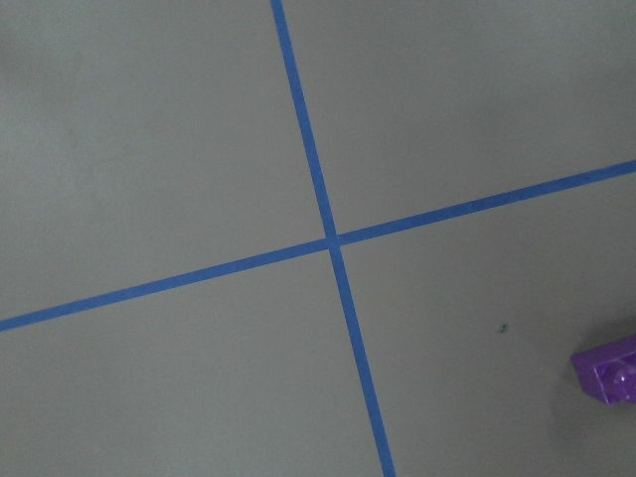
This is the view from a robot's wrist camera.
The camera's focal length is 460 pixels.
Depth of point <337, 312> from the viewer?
0.397 m
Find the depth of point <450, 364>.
0.386 m
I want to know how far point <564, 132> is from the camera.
0.387 m
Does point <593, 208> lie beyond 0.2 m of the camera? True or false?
True
